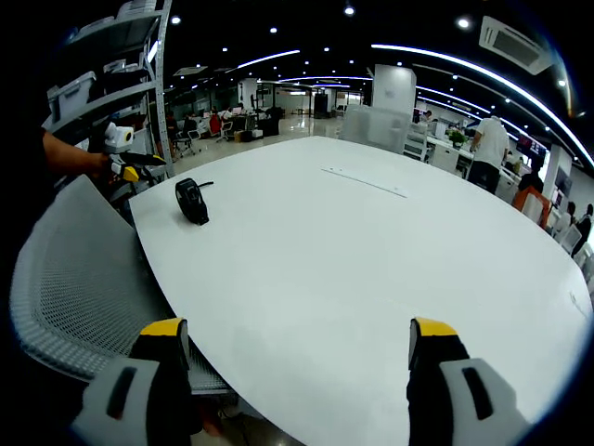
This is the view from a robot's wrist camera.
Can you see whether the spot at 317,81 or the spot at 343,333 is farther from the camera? The spot at 317,81
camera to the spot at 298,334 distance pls ~20.9 cm
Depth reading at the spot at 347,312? ~23.4 cm
